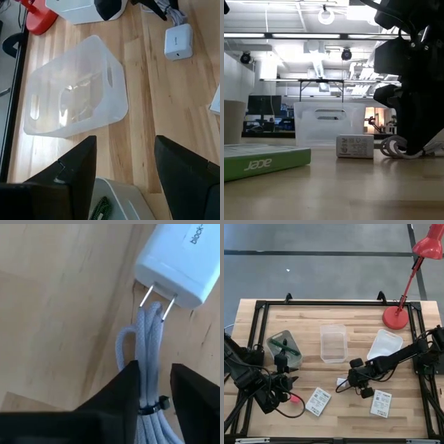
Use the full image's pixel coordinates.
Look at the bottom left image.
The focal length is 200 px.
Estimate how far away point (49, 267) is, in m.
0.114
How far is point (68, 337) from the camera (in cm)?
11.3
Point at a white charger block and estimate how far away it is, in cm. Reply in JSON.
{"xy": [189, 261], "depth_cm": 9.1}
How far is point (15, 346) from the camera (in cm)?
11.1
